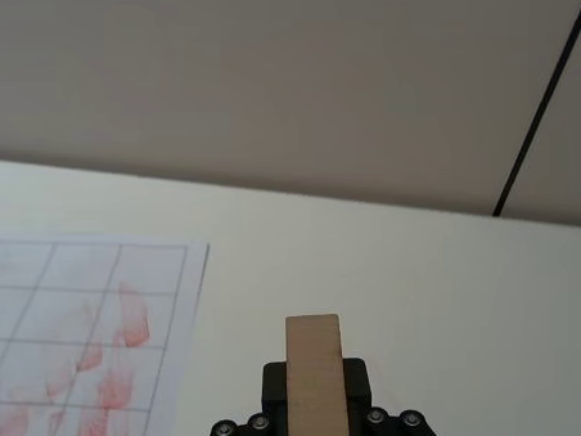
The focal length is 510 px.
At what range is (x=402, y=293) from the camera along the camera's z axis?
0.280m

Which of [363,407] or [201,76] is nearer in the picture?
[363,407]

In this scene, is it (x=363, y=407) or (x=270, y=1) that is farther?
(x=270, y=1)

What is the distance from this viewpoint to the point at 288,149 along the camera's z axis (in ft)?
1.035

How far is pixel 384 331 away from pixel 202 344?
0.096 m

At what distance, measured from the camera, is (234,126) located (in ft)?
1.014

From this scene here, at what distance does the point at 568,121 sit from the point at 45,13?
287mm

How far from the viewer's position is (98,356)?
0.819 ft

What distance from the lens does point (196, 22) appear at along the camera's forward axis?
0.878 ft

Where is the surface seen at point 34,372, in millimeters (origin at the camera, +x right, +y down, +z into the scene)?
(-124, 75, 243)

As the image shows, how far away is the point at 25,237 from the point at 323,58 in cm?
19.9

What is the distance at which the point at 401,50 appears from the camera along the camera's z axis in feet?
0.860

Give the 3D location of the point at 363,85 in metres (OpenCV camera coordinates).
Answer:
(0.040, -0.072, 0.279)

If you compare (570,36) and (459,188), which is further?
(459,188)

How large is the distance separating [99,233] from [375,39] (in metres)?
0.190

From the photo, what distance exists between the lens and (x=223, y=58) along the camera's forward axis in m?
0.279

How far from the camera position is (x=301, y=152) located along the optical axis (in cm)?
31.6

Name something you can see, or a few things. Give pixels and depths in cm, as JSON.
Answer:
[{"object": "stamp", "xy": [315, 392], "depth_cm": 15.1}]
